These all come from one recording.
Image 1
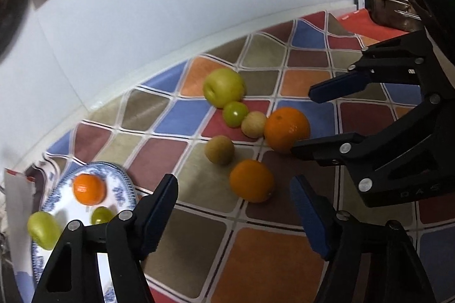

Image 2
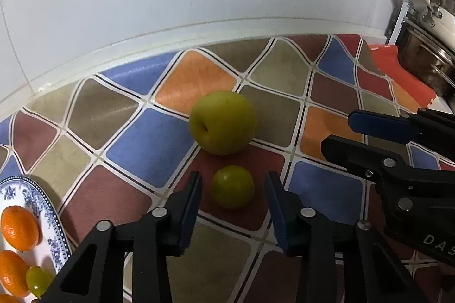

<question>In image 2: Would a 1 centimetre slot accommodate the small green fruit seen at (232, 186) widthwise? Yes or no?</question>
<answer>No</answer>
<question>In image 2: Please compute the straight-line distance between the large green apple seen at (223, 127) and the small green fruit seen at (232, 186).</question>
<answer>3.9 centimetres</answer>
